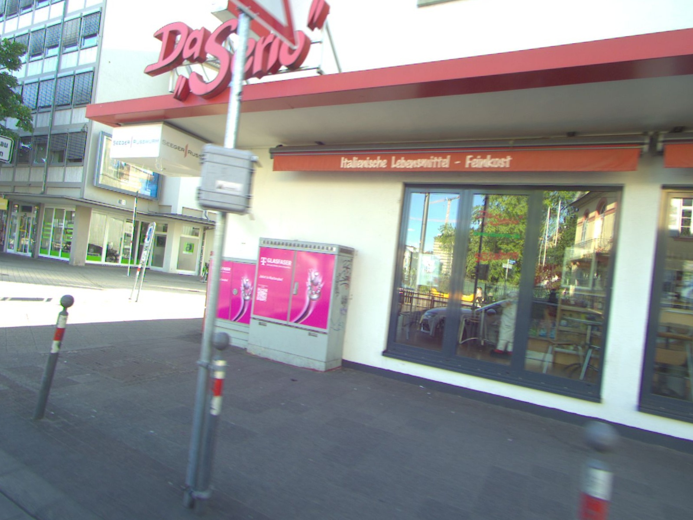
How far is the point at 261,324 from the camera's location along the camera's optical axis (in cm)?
646

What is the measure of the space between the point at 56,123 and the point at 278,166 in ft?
78.2

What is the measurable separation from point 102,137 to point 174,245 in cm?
661

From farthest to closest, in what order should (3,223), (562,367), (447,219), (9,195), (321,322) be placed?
(3,223)
(9,195)
(447,219)
(562,367)
(321,322)

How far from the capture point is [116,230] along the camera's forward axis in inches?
1093

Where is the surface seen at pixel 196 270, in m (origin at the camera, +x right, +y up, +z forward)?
(-9.24, -0.63, 26.18)

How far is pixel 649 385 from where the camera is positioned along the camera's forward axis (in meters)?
4.64

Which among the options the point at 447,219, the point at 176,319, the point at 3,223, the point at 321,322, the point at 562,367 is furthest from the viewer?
the point at 3,223

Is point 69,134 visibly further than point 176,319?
Yes

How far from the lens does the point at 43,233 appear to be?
2384 centimetres

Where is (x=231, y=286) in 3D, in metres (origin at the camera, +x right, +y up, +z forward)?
(-1.88, -0.42, 6.95)

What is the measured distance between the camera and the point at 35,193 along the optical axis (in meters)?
24.6

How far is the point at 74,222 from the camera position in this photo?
22.1 m

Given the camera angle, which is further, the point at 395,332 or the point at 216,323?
the point at 216,323

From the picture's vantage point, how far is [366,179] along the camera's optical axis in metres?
6.36

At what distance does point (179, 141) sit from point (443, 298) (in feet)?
18.2

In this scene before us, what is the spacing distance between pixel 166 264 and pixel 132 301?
1426 centimetres

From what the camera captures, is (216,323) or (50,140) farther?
(50,140)

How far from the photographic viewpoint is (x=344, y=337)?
20.6ft

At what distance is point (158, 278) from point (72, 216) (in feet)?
26.2

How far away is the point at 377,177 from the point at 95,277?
17.1m

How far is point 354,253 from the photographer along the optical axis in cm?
636

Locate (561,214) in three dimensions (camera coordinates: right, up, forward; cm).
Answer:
(614, 124, 1233)
